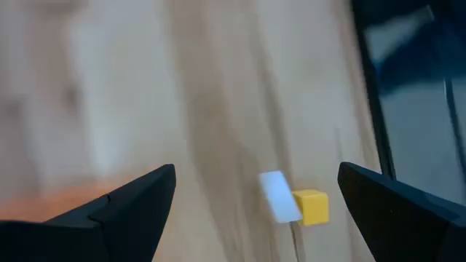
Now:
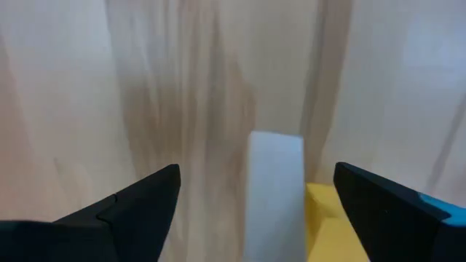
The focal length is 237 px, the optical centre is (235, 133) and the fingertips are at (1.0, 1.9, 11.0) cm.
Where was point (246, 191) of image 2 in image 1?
[267, 201]
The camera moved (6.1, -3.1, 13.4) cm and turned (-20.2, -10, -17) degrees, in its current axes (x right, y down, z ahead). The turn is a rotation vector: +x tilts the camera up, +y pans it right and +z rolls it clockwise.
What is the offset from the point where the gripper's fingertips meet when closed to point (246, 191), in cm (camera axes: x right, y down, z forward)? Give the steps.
Same point in image 1: (267, 201)
Lens distortion: small
Without the rotation = (267, 201) rotated by (20.2, 10, 17) degrees = (299, 130)
Shift in y = 130 - 191 = -61 px
Pixels from centre = 130 - 133 = -3 px
Depth = (focal length * move down - pixels from centre * move ahead) / shift = (237 * (-3.1) - (-3) * 13.4) / (-61) = (-734.7 - (-40.2)) / (-61) = -694.5 / (-61) = 11.4 cm
Right of the camera = (x - centre x) * depth / focal length = (246 - 235) * 11.4 / 237 = 0.5 cm
Down from the camera = (y - centre y) * depth / focal length = (191 - 133) * 11.4 / 237 = 2.8 cm
Offset = (right, down, depth) - fingertips = (0.5, 2.8, 11.4) - (1.0, 1.9, 11.0) = (-0.5, 0.9, 0.4) cm
Would the fingertips close on that exact spot? maybe
